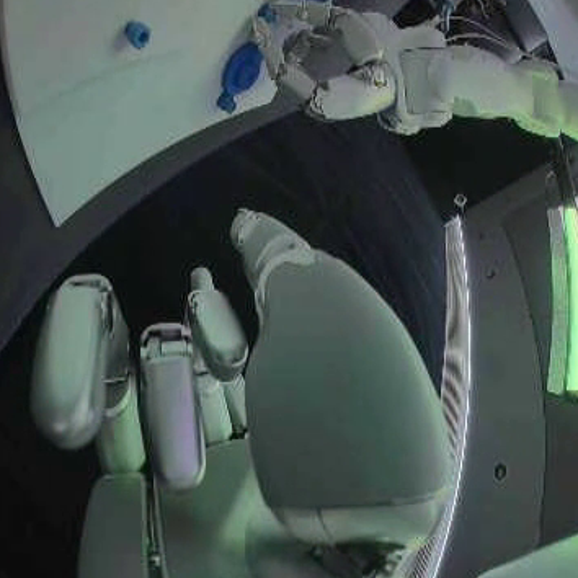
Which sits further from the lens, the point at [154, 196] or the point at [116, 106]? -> the point at [154, 196]
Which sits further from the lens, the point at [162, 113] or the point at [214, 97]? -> the point at [214, 97]
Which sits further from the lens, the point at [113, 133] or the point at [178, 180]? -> the point at [178, 180]
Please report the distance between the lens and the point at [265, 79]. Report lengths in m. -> 0.289 meters
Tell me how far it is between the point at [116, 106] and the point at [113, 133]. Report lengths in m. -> 0.023 meters
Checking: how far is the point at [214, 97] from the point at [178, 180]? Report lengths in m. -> 0.122 meters
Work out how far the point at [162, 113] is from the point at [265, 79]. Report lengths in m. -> 0.186 meters
